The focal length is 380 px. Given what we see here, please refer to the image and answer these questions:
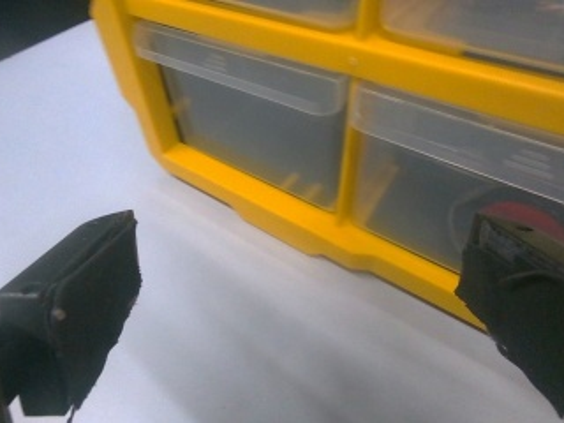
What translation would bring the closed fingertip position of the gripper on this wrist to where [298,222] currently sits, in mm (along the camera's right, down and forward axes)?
(6, -2, 86)

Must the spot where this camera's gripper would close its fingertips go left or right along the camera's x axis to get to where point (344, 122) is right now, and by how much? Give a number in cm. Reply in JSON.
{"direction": "right", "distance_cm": 2.2}

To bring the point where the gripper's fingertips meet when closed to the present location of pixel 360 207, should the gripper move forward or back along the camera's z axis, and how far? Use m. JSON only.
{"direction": "forward", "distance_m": 0.069}

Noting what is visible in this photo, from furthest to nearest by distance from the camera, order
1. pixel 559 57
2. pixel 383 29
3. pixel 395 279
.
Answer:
pixel 395 279 → pixel 383 29 → pixel 559 57

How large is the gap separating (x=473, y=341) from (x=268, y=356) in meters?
0.09

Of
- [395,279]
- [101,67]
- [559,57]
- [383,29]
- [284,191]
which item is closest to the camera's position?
[559,57]

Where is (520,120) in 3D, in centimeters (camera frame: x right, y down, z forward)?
(6.8, -2.6, 11.3)

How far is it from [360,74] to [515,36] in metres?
0.04

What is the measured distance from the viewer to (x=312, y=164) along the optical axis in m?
0.18

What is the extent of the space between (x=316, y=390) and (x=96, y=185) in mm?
193

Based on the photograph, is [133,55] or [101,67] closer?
[133,55]

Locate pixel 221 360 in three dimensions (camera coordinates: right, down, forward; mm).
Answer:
(-29, 70, 177)

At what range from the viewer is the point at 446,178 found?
0.14 m

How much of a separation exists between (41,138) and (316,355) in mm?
269

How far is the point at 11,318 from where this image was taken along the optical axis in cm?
5.8

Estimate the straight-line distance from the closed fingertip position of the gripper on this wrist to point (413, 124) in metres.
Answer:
0.06

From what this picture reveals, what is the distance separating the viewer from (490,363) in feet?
0.57

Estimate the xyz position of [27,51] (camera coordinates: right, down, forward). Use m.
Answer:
(-0.273, -0.171, 0.392)

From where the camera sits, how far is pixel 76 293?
0.06 metres

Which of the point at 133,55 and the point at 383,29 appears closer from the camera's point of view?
the point at 383,29

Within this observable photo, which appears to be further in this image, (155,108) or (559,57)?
(155,108)

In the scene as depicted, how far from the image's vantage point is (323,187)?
189 millimetres

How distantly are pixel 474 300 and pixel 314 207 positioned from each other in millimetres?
118

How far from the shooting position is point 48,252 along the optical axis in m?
0.07

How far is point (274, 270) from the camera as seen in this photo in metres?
0.21

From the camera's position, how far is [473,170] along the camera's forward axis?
0.13 m

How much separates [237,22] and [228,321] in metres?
0.14
